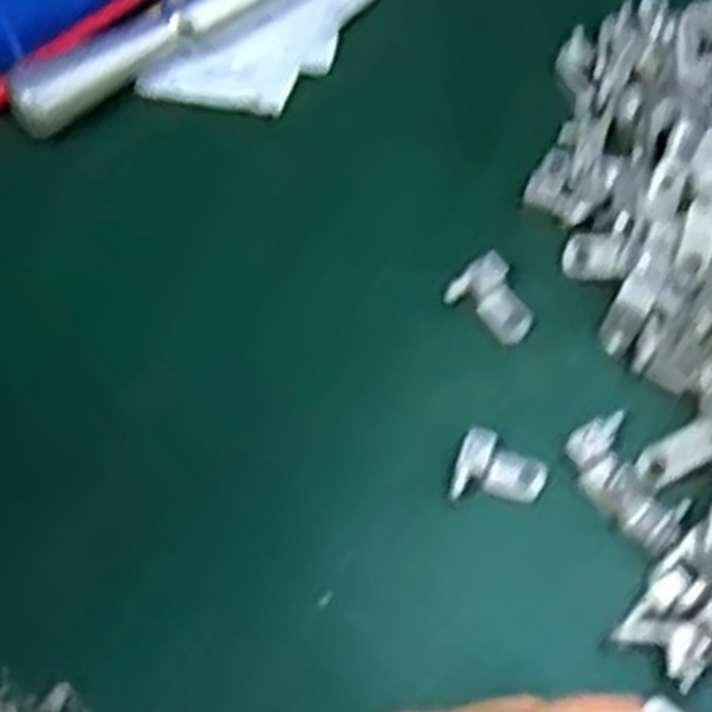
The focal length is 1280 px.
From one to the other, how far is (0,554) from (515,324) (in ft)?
0.53

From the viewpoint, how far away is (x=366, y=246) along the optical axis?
0.39m

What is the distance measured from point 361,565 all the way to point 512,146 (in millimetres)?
144

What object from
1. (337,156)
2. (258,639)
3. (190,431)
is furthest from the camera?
(337,156)

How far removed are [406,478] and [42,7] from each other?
0.643 feet

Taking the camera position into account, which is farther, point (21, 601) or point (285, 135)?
point (285, 135)

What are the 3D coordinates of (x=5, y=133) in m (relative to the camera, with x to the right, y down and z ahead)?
(-0.114, -0.072, 0.411)

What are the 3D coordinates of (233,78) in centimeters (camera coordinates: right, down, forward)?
(-4.1, -9.2, 42.0)

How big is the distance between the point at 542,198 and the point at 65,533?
0.17 meters

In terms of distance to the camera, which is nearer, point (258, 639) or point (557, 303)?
point (258, 639)

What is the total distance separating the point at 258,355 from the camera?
0.38 metres

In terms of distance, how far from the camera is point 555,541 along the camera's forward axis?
1.135 ft

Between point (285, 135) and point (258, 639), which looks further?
point (285, 135)

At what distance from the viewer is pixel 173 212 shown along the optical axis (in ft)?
1.32

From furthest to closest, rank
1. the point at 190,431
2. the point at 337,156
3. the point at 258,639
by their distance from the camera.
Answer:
1. the point at 337,156
2. the point at 190,431
3. the point at 258,639

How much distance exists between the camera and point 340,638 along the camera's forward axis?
33.6 centimetres

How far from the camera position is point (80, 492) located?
369 mm

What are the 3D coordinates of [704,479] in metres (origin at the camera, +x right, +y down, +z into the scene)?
(0.093, 0.033, 0.343)

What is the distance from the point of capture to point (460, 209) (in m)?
0.40

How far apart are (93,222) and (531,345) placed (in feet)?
0.47

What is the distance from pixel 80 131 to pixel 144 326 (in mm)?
71

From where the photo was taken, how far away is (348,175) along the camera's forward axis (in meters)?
0.41

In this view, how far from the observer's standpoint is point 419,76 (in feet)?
1.38
